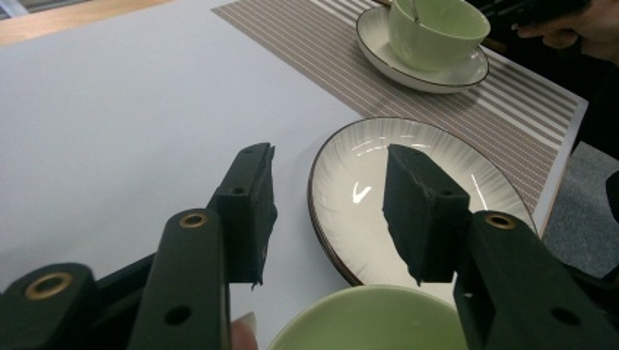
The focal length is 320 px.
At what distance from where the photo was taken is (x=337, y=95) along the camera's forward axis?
361 mm

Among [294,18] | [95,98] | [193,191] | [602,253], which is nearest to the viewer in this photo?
[193,191]

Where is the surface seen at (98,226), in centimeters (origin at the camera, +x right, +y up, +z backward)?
(-15.0, -3.7, -22.4)

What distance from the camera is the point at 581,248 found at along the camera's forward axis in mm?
1164

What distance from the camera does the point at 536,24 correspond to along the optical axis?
14.71 inches

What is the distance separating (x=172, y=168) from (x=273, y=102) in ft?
0.412

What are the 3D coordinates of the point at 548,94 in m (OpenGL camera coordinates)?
(0.342, 0.116, -0.449)

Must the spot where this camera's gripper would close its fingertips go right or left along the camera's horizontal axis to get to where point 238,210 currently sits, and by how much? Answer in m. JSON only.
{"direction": "left", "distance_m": 0.022}

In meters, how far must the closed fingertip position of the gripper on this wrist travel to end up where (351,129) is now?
0.175

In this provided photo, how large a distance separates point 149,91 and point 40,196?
134mm

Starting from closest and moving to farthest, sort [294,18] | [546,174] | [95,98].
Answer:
[95,98] < [546,174] < [294,18]

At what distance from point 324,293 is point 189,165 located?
6.02 inches

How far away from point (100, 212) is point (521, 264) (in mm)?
259

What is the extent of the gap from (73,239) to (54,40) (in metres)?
0.245

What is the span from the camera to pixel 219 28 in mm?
399

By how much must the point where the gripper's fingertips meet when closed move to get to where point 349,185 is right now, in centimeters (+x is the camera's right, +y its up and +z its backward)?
(3.0, -1.4, -16.1)

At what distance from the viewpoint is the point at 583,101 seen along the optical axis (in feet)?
1.495

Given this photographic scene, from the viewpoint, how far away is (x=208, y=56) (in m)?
0.362

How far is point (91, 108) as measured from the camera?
0.940 feet

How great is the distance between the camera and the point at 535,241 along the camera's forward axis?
66 mm

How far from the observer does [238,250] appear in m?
0.080

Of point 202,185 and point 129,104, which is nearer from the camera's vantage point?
point 202,185

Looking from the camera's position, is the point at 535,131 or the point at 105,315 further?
the point at 535,131

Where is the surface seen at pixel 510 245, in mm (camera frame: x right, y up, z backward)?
(41, -15, -64)

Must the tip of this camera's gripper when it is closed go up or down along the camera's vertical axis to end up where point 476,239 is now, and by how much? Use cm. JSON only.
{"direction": "down", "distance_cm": 1.9}

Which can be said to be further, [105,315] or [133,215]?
[133,215]

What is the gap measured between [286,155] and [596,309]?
0.844 ft
